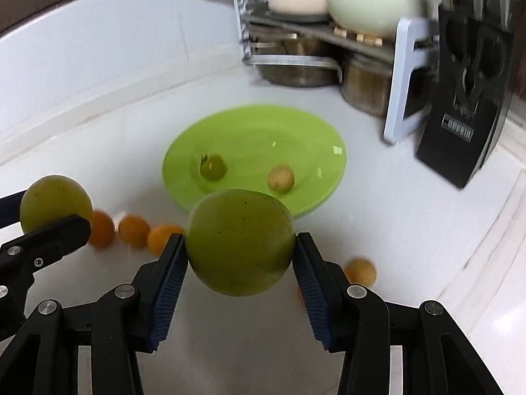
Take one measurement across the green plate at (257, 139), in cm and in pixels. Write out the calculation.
Physical size ≈ 21.6 cm
Opposite edges: (166, 154), (345, 163)
Apparent size = √((345 - 166)² + (163 - 154)²) = 179 px
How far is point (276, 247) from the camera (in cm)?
9.8
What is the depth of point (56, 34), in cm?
39.4
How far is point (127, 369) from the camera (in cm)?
4.5
